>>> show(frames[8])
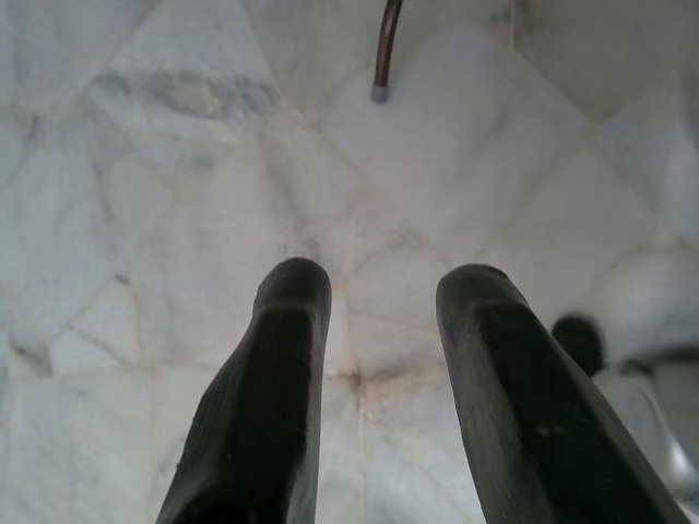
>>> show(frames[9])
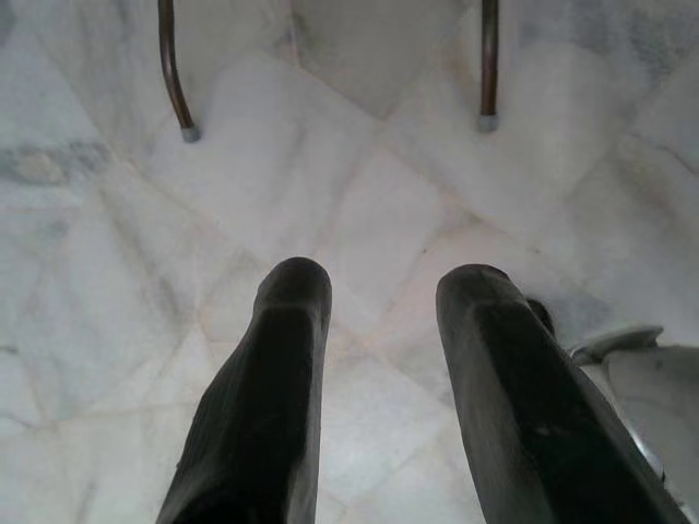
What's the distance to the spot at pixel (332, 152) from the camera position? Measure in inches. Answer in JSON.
{"answer_in": 24.9}
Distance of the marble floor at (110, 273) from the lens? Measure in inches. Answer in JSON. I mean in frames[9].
{"answer_in": 28.5}
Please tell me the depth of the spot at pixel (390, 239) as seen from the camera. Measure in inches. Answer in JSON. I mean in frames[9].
{"answer_in": 24.2}
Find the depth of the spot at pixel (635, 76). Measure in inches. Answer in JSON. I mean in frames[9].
{"answer_in": 21.5}
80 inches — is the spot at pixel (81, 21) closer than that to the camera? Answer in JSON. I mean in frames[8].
{"answer": true}
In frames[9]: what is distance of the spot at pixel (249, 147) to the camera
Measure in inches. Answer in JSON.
{"answer_in": 26.0}
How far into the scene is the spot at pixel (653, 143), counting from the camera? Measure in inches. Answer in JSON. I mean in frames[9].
{"answer_in": 21.3}
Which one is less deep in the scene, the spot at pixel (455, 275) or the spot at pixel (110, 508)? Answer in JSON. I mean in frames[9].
{"answer": "spot at pixel (455, 275)"}
